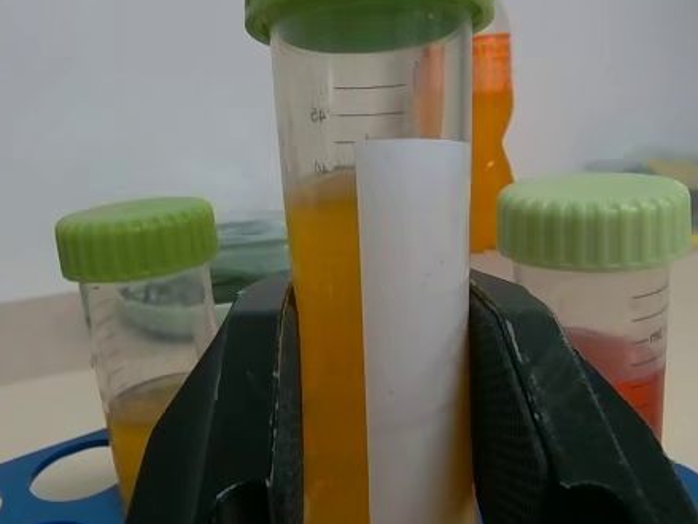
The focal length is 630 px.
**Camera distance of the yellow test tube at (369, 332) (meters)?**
about 0.079 meters

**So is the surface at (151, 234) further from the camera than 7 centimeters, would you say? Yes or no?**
yes

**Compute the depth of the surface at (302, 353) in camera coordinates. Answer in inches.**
about 3.4 inches

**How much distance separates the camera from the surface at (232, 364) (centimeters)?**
about 7.1 centimeters

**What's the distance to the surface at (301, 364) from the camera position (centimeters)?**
about 8.7 centimeters

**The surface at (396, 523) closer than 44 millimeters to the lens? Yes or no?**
no

